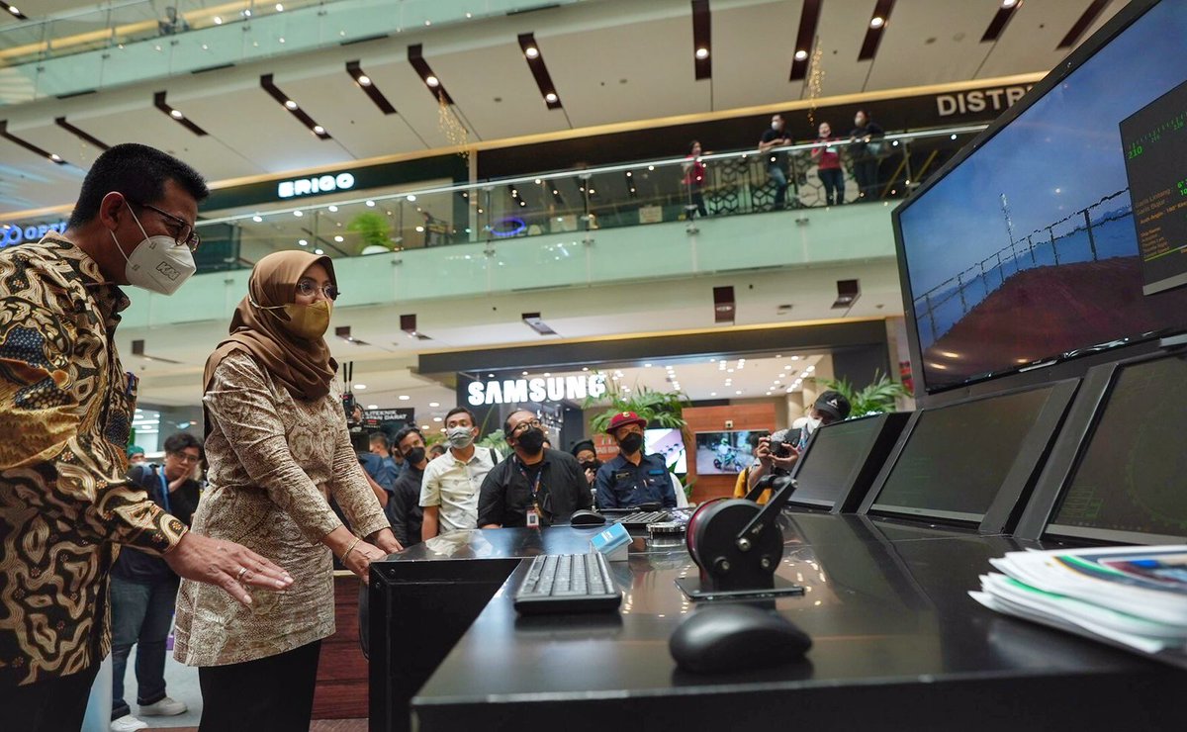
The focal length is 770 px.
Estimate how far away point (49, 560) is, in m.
1.136
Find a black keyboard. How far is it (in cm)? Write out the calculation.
Location: (568, 585)
Endpoints: (515, 591), (616, 585)
Size in the image = √((616 - 515)² + (591 - 585)²) = 101 px
True size ≈ 12.0 cm
Distance from the camera = focal length × true size / size in the image = 770 × 12.0 / 101 = 91.5 cm
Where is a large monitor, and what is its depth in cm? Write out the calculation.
Location: (971, 458)
Endpoints: (862, 510), (1078, 380)
Size in the image = √((1078 - 862)² + (510 - 380)²) = 252 px
True size ≈ 47.1 cm
Distance from the camera = focal length × true size / size in the image = 770 × 47.1 / 252 = 143.9 cm
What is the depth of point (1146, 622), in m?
0.632
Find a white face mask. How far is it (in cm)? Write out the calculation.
Location: (156, 262)
Endpoints: (109, 232), (189, 278)
Size in the image = √((189 - 109)² + (278 - 232)²) = 92 px
True size ≈ 16.7 cm
Distance from the camera = focal length × true size / size in the image = 770 × 16.7 / 92 = 139.8 cm
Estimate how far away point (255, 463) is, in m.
1.410
